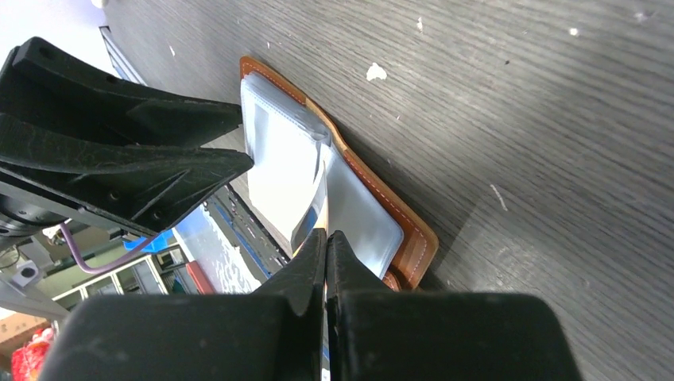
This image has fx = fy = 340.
i need the depth for the point at (385, 51)
A rough figure will do. 13 cm
Looking at this photo, is the point at (87, 148) or the point at (329, 29) farther from where the picture was taken? The point at (87, 148)
Tell me the distance from the viewpoint to the point at (559, 191). A rough figure will do. 10 cm
From the camera, how far is the point at (143, 272)? A rough figure will do. 408 cm
What's the depth of the point at (337, 145) in this frame? A rough figure will do. 16 cm
What's the as-the-crow-flies distance from the point at (337, 145) to the point at (385, 51)? A rough figure will do. 5 cm
Give the depth of the point at (208, 259) relative to the camera. A rough figure will do. 64 cm
